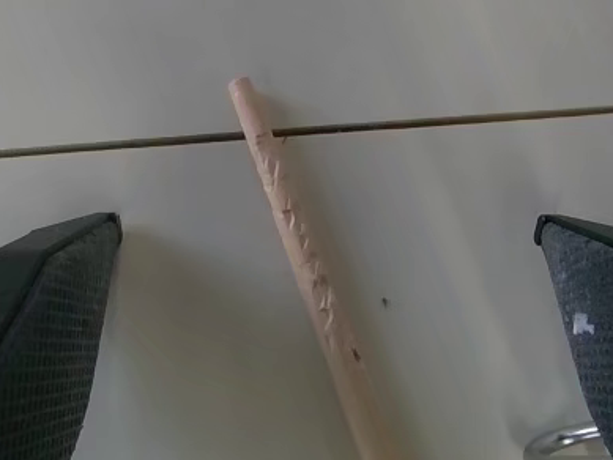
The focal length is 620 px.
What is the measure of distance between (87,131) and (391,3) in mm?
68

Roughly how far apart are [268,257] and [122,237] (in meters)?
0.025

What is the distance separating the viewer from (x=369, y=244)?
4.40 inches

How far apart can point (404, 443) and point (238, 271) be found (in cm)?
3.9

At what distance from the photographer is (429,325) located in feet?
0.365

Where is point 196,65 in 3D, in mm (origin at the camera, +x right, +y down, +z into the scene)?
(-20, -30, 112)

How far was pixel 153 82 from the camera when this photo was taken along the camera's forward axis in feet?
0.359

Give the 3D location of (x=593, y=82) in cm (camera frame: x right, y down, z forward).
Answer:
(6.3, -3.3, 13.9)

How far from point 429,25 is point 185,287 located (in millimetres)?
75

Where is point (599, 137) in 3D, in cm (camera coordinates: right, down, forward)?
(6.2, -2.0, 13.5)

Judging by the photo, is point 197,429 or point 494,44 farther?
point 494,44

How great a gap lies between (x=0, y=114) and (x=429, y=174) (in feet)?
0.255

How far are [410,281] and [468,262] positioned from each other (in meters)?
0.013

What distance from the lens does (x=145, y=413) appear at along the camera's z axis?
96 millimetres

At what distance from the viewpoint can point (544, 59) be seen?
0.137 m

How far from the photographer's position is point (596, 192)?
0.428ft

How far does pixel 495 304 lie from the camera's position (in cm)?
11.6

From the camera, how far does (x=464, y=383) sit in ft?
0.362

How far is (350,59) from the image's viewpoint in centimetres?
12.2
